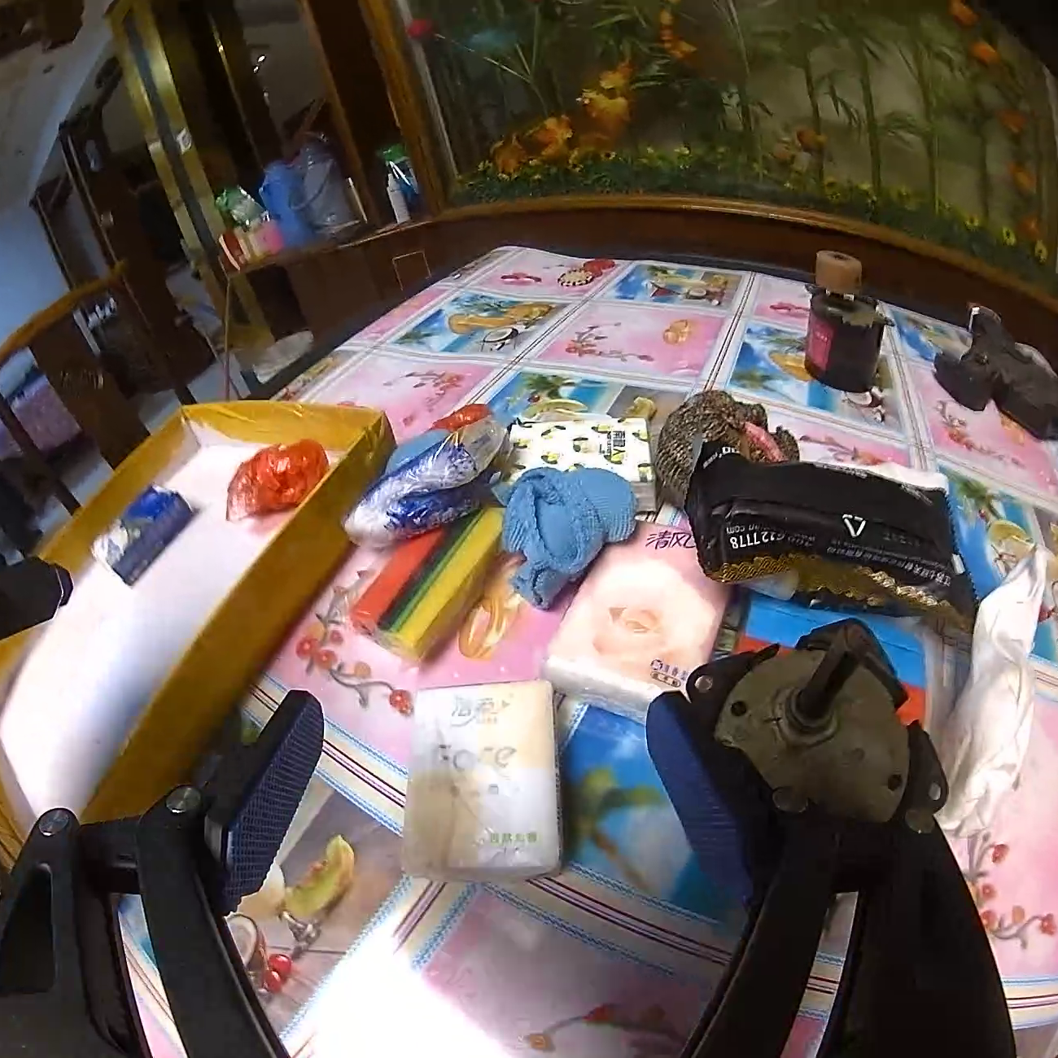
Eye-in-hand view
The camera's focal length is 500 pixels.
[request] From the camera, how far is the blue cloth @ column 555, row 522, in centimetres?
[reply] 18.2 centimetres
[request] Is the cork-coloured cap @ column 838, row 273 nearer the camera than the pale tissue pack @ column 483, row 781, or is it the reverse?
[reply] the pale tissue pack
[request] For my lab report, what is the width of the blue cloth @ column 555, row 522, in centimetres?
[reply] 4.9 centimetres
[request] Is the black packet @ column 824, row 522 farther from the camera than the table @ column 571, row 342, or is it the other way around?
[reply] the table
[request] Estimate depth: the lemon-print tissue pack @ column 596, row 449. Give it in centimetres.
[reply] 22.9 centimetres
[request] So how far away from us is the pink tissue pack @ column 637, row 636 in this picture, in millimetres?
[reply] 161 millimetres
